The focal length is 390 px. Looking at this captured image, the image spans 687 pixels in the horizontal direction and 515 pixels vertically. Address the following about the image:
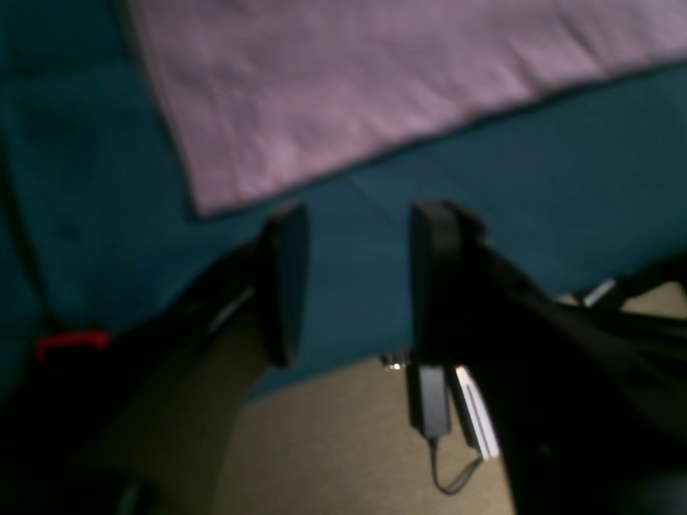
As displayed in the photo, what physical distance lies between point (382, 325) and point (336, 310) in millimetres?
26

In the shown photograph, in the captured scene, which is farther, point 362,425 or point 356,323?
point 362,425

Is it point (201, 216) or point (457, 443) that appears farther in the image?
point (457, 443)

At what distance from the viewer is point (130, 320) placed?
20.2 cm

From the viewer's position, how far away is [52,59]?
0.673 ft

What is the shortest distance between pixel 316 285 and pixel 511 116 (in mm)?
144

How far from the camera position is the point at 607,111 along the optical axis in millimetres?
215

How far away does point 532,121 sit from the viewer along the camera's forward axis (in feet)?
0.702

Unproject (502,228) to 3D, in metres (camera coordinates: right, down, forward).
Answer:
(0.089, -0.016, 0.211)

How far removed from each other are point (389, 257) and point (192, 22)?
15.9 cm

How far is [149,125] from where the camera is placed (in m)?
0.205

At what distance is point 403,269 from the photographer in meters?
0.208

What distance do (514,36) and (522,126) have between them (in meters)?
0.051

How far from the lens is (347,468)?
104.5 cm

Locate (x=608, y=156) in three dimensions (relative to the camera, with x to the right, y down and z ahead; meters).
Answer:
(0.154, -0.059, 0.214)

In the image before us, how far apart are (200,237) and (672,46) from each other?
286mm

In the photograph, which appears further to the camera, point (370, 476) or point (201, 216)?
point (370, 476)

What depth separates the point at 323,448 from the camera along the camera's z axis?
3.423 ft

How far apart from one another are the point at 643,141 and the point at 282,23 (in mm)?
216

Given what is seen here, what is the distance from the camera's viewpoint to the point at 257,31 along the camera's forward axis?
0.682ft

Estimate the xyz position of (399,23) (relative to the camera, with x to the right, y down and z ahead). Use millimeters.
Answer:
(31, -128, 211)
